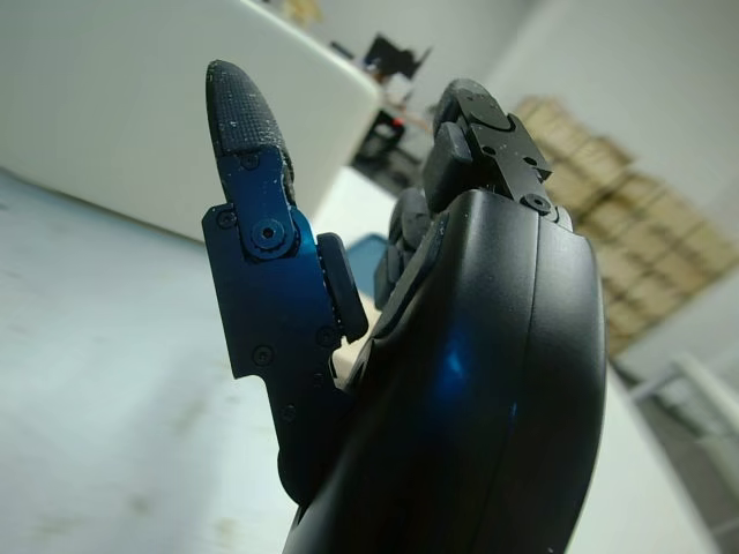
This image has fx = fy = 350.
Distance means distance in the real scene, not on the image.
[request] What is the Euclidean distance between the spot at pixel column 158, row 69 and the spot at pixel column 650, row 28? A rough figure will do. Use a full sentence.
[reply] distance from the spot at pixel column 158, row 69 to the spot at pixel column 650, row 28 is roughly 4.6 m
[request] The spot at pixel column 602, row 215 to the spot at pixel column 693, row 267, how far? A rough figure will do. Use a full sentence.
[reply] The real-world distance between the spot at pixel column 602, row 215 and the spot at pixel column 693, row 267 is approximately 0.9 m.
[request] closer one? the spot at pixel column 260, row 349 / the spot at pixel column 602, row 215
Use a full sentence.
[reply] The spot at pixel column 260, row 349 and the spot at pixel column 602, row 215 differ in depth, and the closer of them is the spot at pixel column 260, row 349.
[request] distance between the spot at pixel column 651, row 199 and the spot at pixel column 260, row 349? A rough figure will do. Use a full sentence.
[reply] Taking depth into account, the spot at pixel column 651, row 199 and the spot at pixel column 260, row 349 are 4.1 m apart.
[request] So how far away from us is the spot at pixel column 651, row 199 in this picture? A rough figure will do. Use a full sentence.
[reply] The camera is separated from the spot at pixel column 651, row 199 by 3.1 m.
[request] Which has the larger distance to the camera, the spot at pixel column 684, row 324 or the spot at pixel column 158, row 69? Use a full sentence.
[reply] Between the spot at pixel column 684, row 324 and the spot at pixel column 158, row 69, the more distant from the lens is the spot at pixel column 684, row 324.
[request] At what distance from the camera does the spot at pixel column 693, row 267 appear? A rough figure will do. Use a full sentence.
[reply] The depth of the spot at pixel column 693, row 267 is 3.1 m.
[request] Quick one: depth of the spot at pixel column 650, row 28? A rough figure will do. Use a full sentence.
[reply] Measured from the camera, the spot at pixel column 650, row 28 is 3.1 m away.
